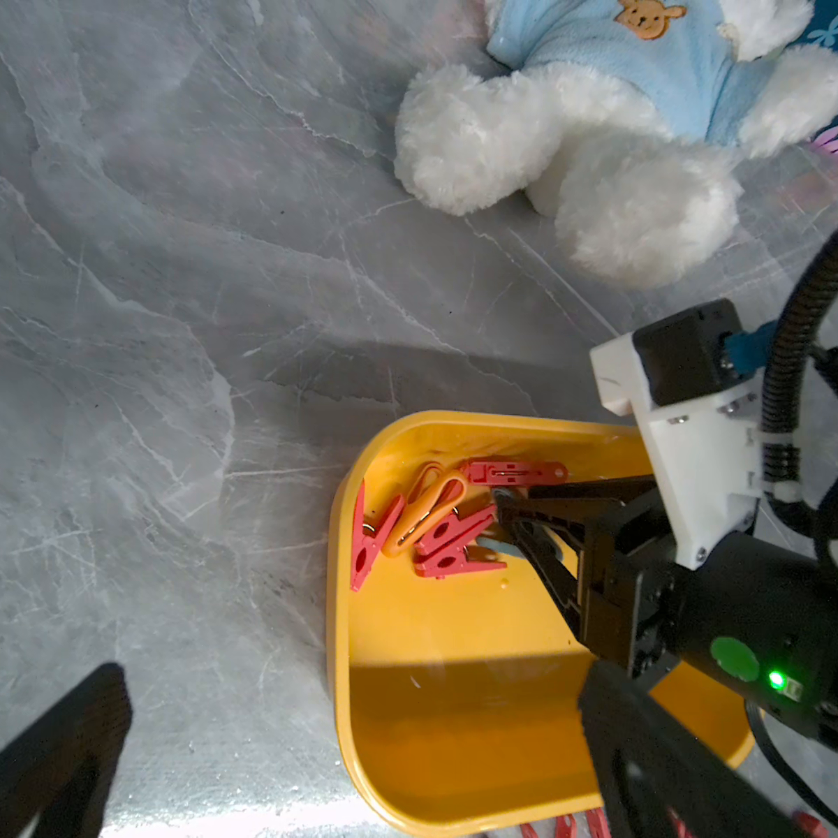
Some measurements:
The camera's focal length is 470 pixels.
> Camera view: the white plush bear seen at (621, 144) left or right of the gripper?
right
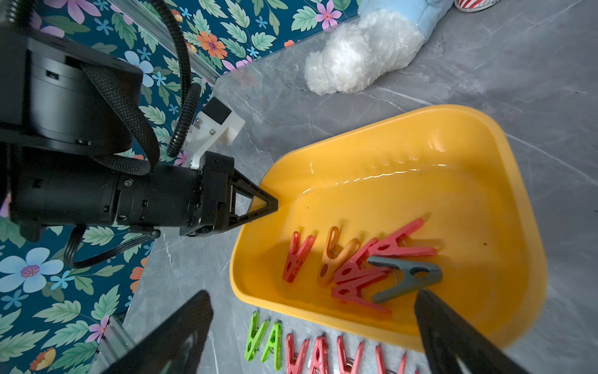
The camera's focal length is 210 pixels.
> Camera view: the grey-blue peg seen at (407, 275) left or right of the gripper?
right
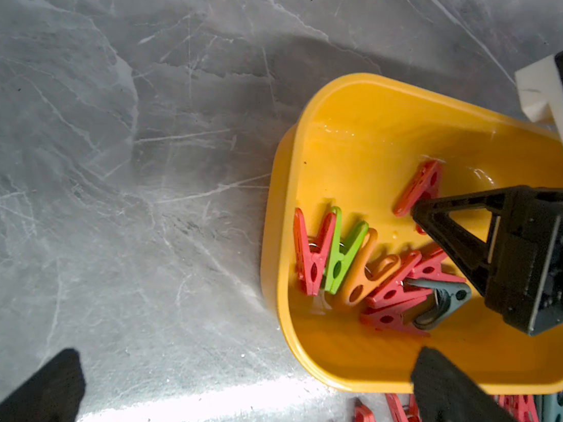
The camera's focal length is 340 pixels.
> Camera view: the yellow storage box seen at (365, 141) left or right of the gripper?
right
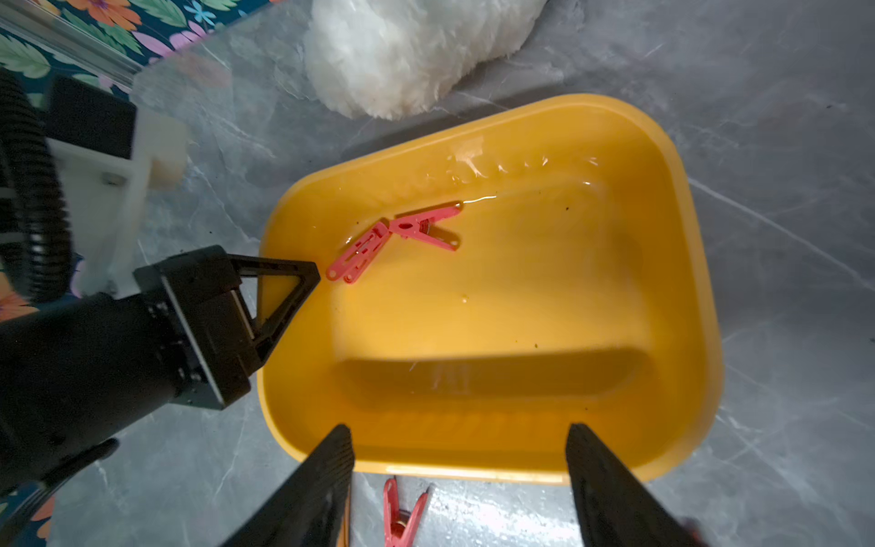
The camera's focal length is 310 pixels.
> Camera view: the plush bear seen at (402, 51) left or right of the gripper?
left
